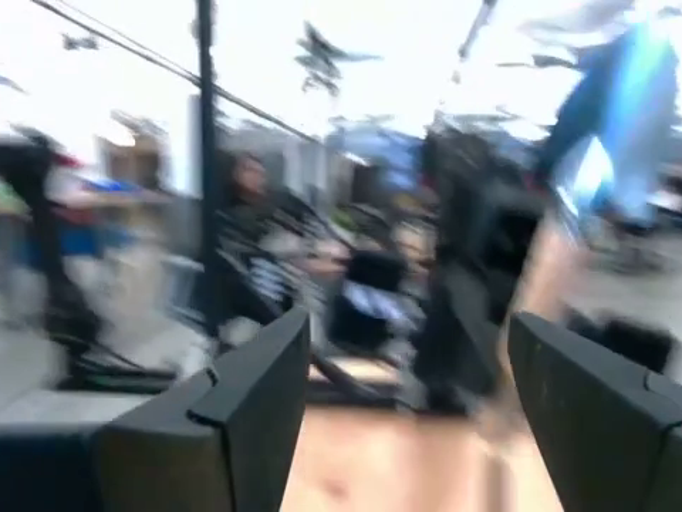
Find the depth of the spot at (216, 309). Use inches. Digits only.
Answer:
28.5
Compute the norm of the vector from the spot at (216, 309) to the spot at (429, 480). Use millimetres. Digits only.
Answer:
393
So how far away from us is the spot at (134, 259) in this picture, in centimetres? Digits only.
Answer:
462.8
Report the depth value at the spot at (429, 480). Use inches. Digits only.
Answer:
21.2
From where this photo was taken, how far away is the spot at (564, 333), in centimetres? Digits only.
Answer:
8.9
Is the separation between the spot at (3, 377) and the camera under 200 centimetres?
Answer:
no
